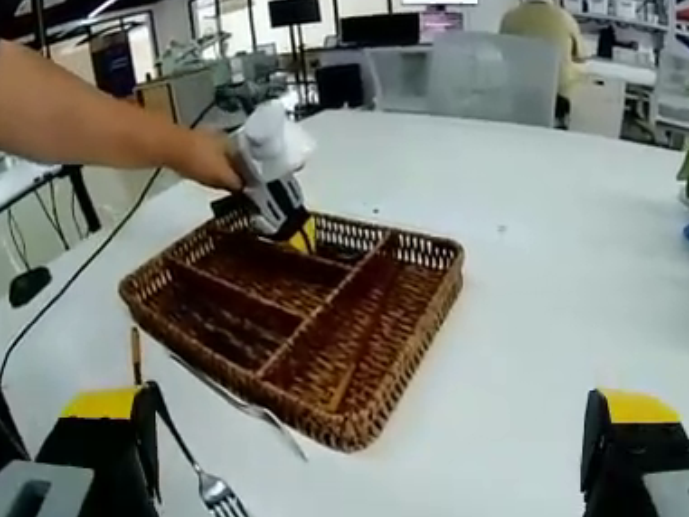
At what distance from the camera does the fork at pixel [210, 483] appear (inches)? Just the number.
10.2

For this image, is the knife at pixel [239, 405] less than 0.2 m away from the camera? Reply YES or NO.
NO.

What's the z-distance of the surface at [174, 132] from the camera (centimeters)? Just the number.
36.1

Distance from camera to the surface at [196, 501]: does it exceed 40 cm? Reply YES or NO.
NO.

